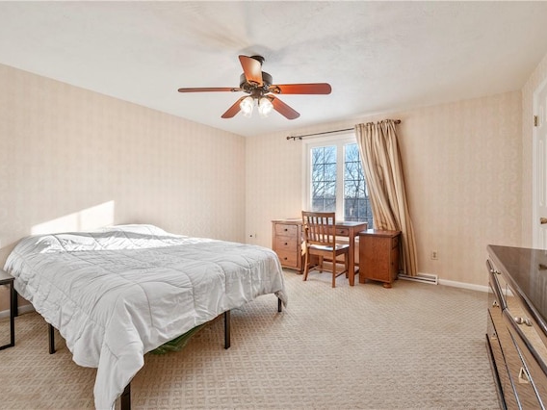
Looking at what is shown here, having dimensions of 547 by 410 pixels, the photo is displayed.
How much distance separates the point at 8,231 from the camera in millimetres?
2562

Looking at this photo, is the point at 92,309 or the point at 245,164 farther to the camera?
the point at 245,164

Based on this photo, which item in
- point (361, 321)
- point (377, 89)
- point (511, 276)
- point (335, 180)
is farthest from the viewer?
point (335, 180)

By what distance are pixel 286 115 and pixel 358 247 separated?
223 cm

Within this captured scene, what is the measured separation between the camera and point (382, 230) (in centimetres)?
380

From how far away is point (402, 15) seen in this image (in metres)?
1.85

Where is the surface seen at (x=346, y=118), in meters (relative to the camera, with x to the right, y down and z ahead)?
(1.11, -1.33, 4.20)

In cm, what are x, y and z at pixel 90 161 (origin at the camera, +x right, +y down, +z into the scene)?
(-213, -51, 315)

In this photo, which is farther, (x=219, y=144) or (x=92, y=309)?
(x=219, y=144)

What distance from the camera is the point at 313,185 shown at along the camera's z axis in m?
4.67

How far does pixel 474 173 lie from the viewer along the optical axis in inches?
133

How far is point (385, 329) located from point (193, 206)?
10.4 ft

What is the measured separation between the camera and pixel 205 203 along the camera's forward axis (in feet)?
14.9

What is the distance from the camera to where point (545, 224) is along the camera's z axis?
2368 millimetres

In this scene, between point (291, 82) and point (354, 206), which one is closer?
point (291, 82)

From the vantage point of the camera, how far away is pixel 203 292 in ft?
6.03

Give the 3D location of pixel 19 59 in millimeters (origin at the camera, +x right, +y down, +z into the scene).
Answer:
(-2291, -1316, 2439)

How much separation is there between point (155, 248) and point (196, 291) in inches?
42.3

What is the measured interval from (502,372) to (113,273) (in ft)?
7.32

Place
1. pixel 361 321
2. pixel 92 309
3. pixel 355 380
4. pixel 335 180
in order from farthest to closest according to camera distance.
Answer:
pixel 335 180
pixel 361 321
pixel 355 380
pixel 92 309

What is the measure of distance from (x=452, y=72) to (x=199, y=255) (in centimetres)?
297

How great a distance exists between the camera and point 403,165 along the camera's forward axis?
382cm

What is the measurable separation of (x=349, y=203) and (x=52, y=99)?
3962mm
